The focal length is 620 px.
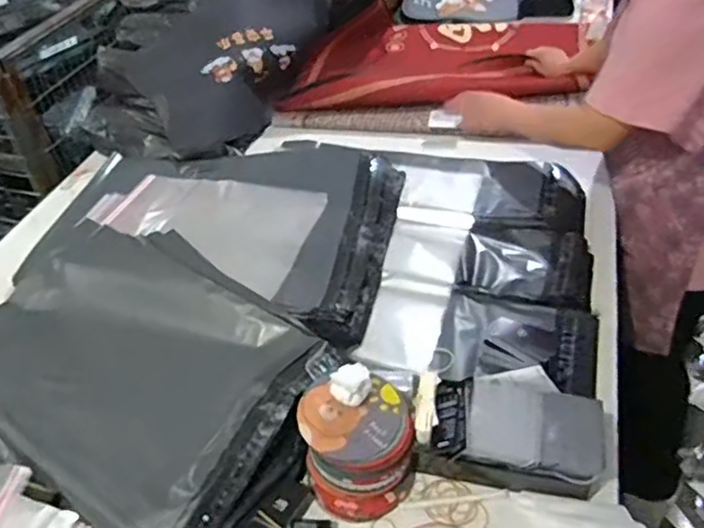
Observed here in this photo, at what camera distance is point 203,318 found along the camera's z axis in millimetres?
993

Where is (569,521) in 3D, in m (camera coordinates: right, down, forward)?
(0.260, 0.309, 0.817)

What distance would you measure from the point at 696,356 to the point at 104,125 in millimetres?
1737

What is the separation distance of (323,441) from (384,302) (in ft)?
1.194

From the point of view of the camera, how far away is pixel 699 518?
160.5cm

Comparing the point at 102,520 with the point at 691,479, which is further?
the point at 691,479

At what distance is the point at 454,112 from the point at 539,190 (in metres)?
0.323

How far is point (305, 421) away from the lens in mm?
834

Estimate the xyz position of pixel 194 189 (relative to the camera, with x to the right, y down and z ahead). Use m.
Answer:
(-0.341, -0.160, 1.312)

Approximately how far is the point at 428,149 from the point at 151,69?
731 millimetres

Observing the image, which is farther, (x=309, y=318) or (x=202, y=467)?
(x=309, y=318)

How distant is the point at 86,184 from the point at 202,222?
16.00 inches

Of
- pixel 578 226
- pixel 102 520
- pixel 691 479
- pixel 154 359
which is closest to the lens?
pixel 102 520

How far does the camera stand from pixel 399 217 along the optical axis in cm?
122.5

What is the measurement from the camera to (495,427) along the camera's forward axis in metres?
0.819

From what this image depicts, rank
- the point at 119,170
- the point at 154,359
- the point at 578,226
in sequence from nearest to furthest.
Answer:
the point at 154,359
the point at 578,226
the point at 119,170

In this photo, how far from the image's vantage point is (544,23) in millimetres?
1824

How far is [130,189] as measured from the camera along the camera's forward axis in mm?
1366

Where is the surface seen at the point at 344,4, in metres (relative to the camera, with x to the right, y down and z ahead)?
(-0.024, -0.781, 1.811)

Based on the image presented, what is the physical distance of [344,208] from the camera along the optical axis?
46.81 inches

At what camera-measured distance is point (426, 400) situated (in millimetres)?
826

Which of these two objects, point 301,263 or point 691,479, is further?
point 691,479

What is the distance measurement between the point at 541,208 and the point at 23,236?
3.590 feet
